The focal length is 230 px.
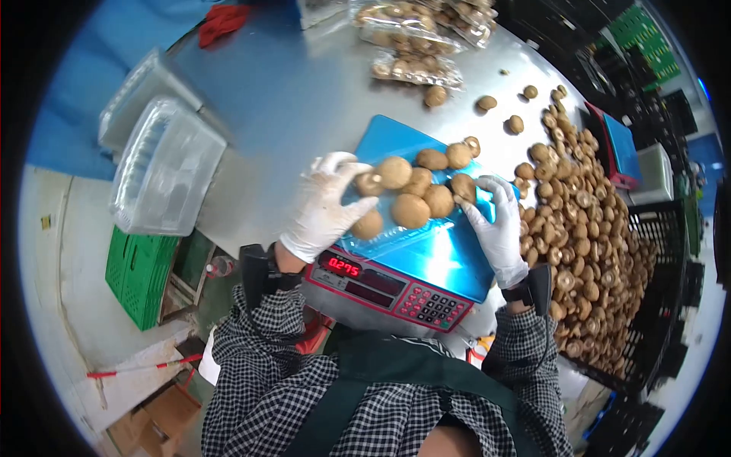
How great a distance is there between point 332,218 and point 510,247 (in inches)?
9.34

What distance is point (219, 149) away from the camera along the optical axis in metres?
0.393

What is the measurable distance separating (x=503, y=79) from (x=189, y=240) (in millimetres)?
1696

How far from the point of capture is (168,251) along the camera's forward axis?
2.054 feet

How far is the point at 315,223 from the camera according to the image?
10.02 inches

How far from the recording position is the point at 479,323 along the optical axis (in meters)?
0.459

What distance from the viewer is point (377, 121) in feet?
1.129

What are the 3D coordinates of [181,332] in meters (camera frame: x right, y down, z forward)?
(-1.130, 0.591, 0.899)

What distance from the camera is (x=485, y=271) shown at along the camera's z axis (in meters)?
0.362

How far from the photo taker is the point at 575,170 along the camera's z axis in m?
0.461

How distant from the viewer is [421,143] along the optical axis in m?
0.336

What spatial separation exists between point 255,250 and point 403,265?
225 mm

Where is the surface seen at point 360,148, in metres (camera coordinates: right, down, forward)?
(-0.024, -0.124, 0.340)

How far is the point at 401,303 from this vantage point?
1.299ft

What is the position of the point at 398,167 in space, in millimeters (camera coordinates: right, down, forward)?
(30, -83, 304)

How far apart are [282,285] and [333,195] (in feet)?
0.393
